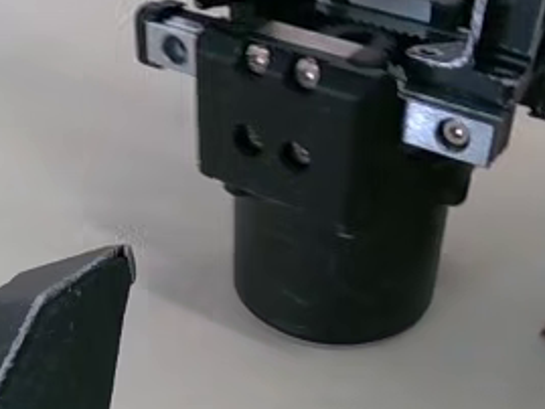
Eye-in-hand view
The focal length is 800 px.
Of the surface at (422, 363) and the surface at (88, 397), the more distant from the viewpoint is the surface at (422, 363).
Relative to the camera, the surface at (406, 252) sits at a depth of 15.8 cm.
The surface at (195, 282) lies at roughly 19.2 cm from the camera.
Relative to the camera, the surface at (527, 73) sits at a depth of 13.2 cm.
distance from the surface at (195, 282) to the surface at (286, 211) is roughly 4.9 cm
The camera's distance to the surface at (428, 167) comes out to 14.7 cm.
